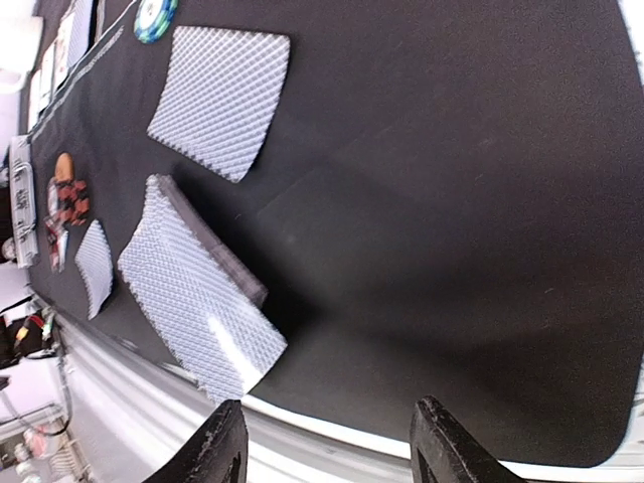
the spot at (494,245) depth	93 mm
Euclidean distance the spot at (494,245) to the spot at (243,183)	100 mm
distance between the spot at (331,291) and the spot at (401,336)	30 mm
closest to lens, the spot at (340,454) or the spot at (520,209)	the spot at (520,209)
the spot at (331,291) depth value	125 mm
